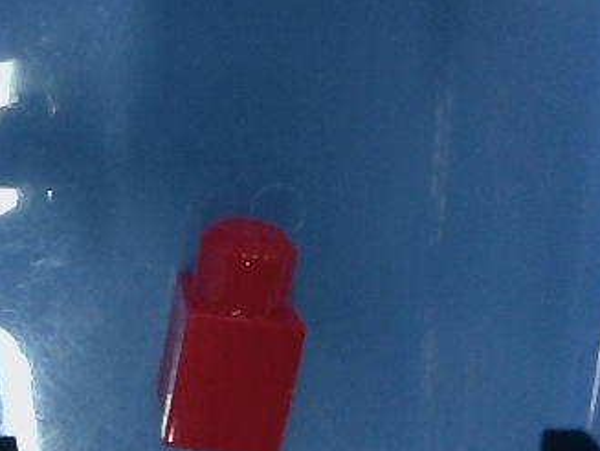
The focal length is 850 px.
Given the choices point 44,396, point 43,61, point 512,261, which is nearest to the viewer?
point 43,61

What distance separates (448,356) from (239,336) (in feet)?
0.251

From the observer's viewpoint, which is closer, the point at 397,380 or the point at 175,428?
the point at 175,428

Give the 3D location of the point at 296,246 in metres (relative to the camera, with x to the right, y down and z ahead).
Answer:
(-0.001, 0.006, 0.246)

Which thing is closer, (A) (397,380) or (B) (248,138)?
(B) (248,138)

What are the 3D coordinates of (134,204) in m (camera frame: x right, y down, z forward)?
(-0.045, -0.006, 0.232)

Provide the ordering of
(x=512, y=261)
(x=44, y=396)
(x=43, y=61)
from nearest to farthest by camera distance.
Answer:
1. (x=43, y=61)
2. (x=44, y=396)
3. (x=512, y=261)

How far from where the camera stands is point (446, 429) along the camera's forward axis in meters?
0.274

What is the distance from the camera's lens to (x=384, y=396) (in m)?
0.267

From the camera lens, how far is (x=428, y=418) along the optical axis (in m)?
0.272

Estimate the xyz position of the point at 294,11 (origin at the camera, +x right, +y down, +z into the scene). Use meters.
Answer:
(-0.001, -0.058, 0.227)

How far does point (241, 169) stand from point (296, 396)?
2.83 inches

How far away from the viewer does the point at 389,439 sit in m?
0.271

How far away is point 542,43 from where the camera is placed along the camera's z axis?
0.808 feet

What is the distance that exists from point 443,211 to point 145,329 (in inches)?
3.63

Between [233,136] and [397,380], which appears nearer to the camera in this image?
[233,136]

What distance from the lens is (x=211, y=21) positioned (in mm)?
223

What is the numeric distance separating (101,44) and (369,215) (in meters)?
0.090

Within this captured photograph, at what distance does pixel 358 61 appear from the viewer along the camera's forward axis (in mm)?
235

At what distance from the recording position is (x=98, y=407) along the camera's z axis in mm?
247

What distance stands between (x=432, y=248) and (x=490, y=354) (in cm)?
4.0

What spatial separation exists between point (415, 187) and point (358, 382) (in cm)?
6.1

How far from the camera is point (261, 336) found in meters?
0.222
